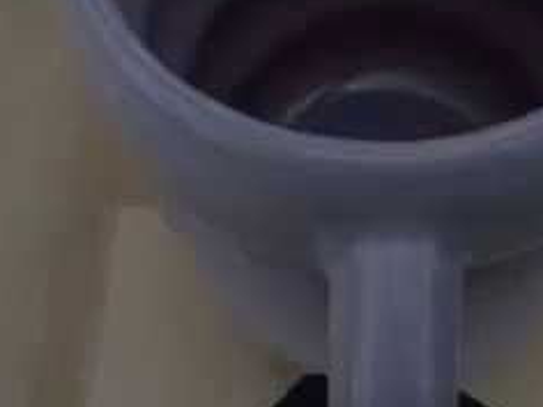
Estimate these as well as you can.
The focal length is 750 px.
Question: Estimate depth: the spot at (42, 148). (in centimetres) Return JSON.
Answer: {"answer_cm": 20.1}

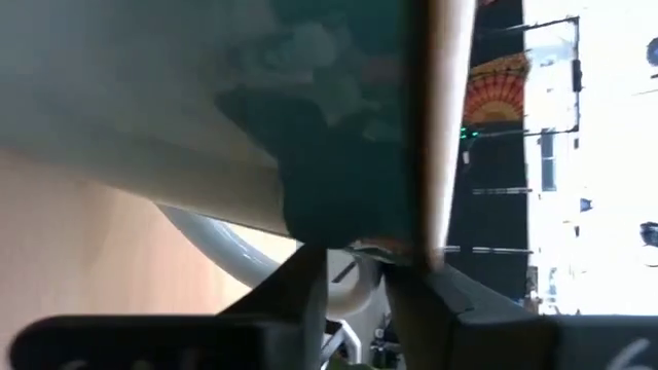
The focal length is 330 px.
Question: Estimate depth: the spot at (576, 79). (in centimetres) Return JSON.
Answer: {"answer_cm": 269.8}

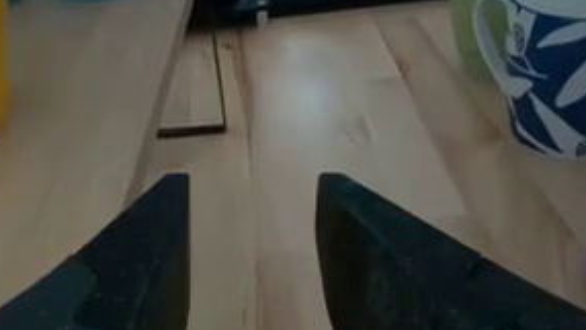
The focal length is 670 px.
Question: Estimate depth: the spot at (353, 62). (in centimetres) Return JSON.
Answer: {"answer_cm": 61.8}

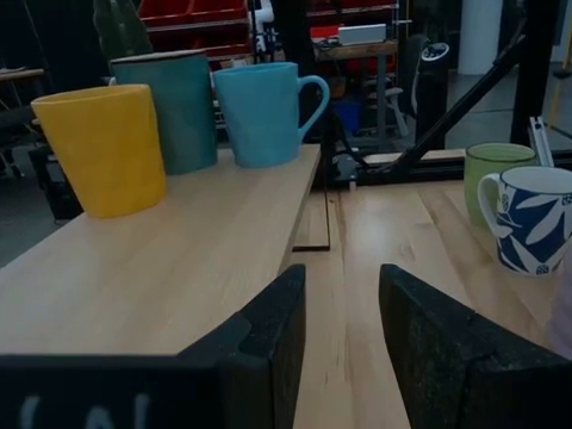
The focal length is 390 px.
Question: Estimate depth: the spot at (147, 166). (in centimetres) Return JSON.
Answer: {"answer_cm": 33.0}

